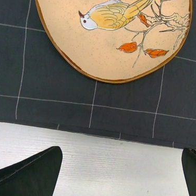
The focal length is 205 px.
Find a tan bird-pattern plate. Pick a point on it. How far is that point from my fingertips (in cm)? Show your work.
Where the fingertips would meet: at (121, 151), depth ~ 14.9 cm
Tan bird-pattern plate: at (116, 36), depth ~ 27.5 cm
Ahead = object depth - fingertip depth = 27.5 - 14.9 = 12.6 cm
Right of the fingertips ~ -1.3 cm
Down from the fingertips ~ -14.1 cm
Distance = sqrt(ahead**2 + right**2 + down**2) = sqrt(12.6**2 + (-1.3)**2 + (-14.1)**2) = 19.0 cm
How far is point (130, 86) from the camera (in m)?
0.295
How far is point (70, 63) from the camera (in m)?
0.251
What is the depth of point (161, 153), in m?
0.328
